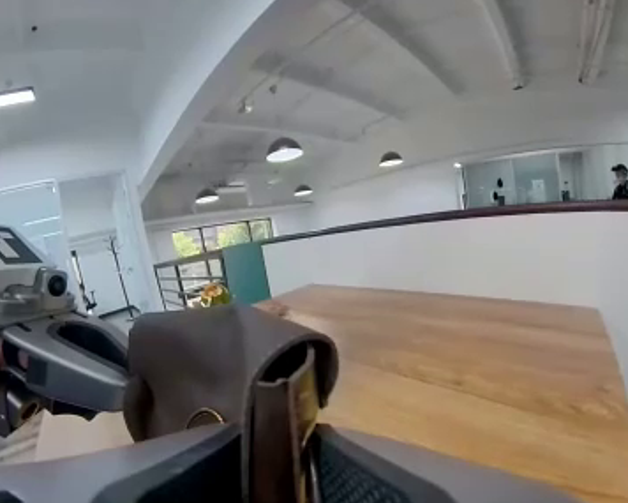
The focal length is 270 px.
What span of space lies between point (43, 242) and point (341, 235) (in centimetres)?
362.7

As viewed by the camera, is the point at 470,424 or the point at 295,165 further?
the point at 295,165

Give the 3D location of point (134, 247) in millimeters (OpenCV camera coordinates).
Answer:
(-2476, -114, 3251)

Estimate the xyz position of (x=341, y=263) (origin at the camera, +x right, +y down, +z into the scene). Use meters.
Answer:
(0.111, 0.048, 1.076)

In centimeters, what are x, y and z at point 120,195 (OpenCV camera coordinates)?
(-273.1, -89.8, 327.7)

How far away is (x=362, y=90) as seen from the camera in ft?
15.962

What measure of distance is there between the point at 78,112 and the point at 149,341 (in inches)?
170.15

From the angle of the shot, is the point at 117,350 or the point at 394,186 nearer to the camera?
the point at 117,350

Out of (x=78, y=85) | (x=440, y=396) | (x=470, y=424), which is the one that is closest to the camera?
(x=470, y=424)

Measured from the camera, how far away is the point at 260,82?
3.809 meters

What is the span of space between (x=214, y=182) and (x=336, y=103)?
3032 mm

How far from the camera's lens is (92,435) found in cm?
27.1

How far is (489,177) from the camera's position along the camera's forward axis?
19.292 ft

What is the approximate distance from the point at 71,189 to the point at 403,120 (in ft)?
22.037

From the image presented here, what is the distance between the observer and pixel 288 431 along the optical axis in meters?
0.081

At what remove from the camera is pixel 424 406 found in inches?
12.21

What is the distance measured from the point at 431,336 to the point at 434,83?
5895 mm

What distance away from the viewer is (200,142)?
4976 millimetres

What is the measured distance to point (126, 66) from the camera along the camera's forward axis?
8.204 ft

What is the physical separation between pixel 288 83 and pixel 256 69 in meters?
0.681

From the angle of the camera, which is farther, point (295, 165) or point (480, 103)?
point (295, 165)

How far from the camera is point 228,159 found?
5.818m

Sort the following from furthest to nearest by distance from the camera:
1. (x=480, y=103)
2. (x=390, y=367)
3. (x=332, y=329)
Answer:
(x=480, y=103), (x=332, y=329), (x=390, y=367)
